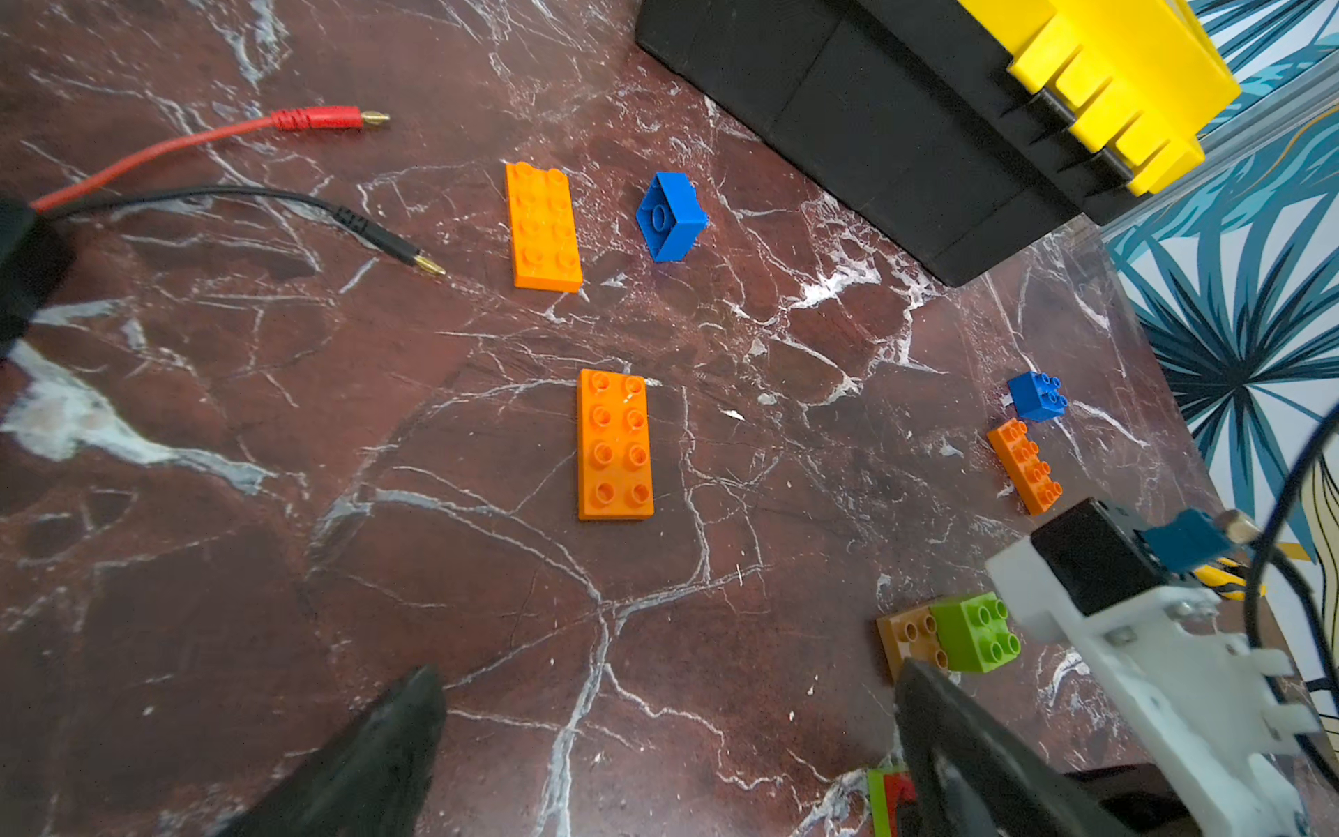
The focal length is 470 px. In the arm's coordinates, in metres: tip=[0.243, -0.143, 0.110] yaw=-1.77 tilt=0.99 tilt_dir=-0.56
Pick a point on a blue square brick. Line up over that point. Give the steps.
Blue square brick: pixel (671, 219)
Where the gripper would land: (542, 668)
Error right in the picture ≈ 0.041 m
Error up in the picture ≈ 0.204 m
Picture right, in the arm's axes = (cos(yaw), sin(yaw)) = (cos(-1.77), sin(-1.77)) = (-0.198, -0.980)
Picture up, in the arm's axes = (-sin(yaw), cos(yaw)) = (0.980, -0.198)
Move = error right · picture right + error up · picture up = 0.041 · (-0.198, -0.980) + 0.204 · (0.980, -0.198) = (0.192, -0.081) m
Goal = tip + move = (0.243, -0.143) + (0.192, -0.081) = (0.435, -0.224) m
Distance to move = √(0.192² + (-0.081)²) = 0.208 m
Lined up before the move (within 0.02 m)? 0.208 ≥ 0.02, so no
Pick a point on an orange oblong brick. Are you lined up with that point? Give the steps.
Orange oblong brick: pixel (616, 495)
Where the gripper would land: (542, 668)
Error right in the picture ≈ 0.021 m
Error up in the picture ≈ 0.061 m
Picture right, in the arm's axes = (cos(yaw), sin(yaw)) = (cos(-1.77), sin(-1.77)) = (-0.198, -0.980)
Picture up, in the arm's axes = (-sin(yaw), cos(yaw)) = (0.980, -0.198)
Move = error right · picture right + error up · picture up = 0.021 · (-0.198, -0.980) + 0.061 · (0.980, -0.198) = (0.056, -0.033) m
Goal = tip + move = (0.243, -0.143) + (0.056, -0.033) = (0.299, -0.176) m
Distance to move = √(0.056² + (-0.033)²) = 0.065 m
Lined up (within 0.02 m)? 0.065 ≥ 0.02, so no
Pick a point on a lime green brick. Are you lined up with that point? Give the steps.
Lime green brick: pixel (978, 643)
Where the gripper would land: (542, 668)
Error right in the picture ≈ 0.213 m
Error up in the picture ≈ 0.007 m
Picture right, in the arm's axes = (cos(yaw), sin(yaw)) = (cos(-1.77), sin(-1.77)) = (-0.198, -0.980)
Picture up, in the arm's axes = (-sin(yaw), cos(yaw)) = (0.980, -0.198)
Move = error right · picture right + error up · picture up = 0.213 · (-0.198, -0.980) + 0.007 · (0.980, -0.198) = (-0.035, -0.210) m
Goal = tip + move = (0.243, -0.143) + (-0.035, -0.210) = (0.208, -0.353) m
Distance to move = √((-0.035)² + (-0.210)²) = 0.213 m
Lined up (within 0.02 m)? 0.213 ≥ 0.02, so no
